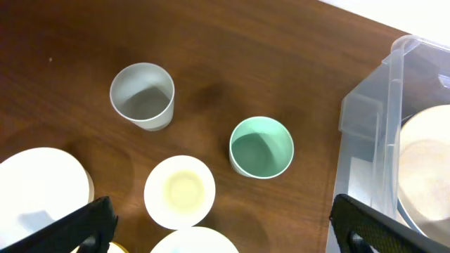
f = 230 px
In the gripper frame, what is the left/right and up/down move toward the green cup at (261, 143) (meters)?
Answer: Right 0.055 m / down 0.102 m.
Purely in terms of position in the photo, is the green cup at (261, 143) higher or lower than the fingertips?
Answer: Higher.
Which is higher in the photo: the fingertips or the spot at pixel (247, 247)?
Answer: The fingertips.
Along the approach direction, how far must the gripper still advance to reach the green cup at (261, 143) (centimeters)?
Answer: Around 23.1 cm.
